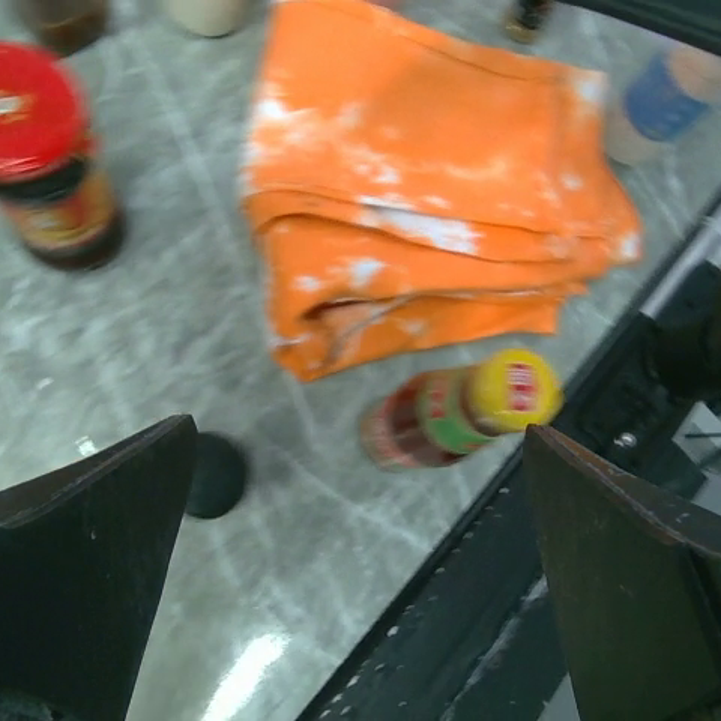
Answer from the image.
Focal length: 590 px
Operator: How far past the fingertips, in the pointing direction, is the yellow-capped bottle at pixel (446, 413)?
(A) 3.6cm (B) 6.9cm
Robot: B
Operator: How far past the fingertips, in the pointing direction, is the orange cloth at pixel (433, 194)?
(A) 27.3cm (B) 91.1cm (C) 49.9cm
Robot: A
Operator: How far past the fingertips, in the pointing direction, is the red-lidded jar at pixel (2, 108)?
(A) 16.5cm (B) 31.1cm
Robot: A
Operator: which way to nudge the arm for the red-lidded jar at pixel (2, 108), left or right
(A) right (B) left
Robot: B
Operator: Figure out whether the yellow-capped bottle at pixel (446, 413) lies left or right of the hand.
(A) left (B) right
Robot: B
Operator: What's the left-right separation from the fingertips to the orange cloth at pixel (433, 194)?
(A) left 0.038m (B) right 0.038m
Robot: B
